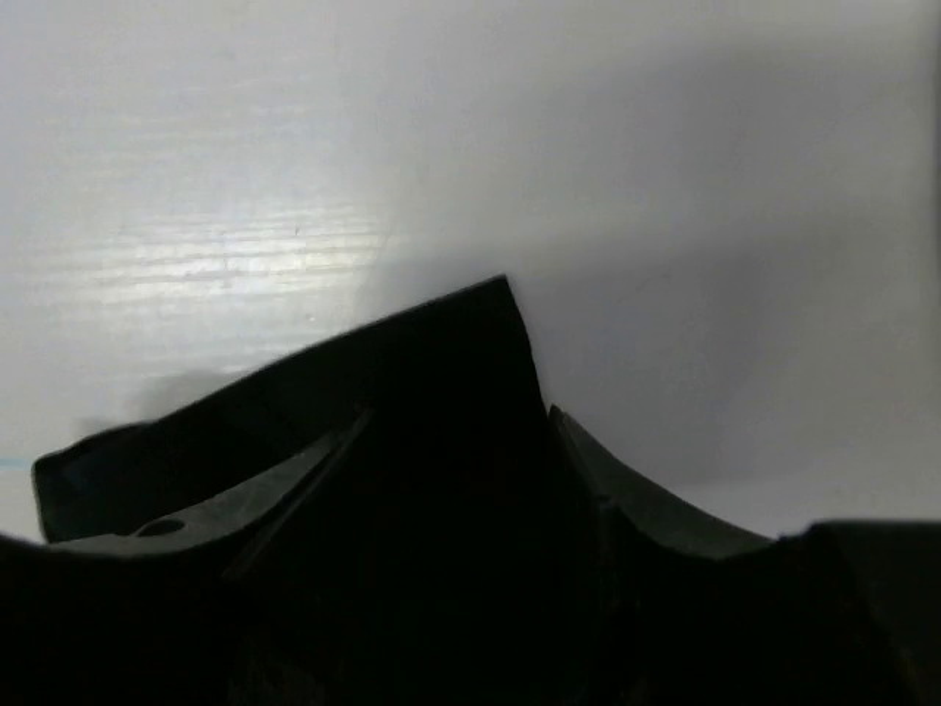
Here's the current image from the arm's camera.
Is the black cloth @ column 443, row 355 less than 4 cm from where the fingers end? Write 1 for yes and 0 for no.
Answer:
1
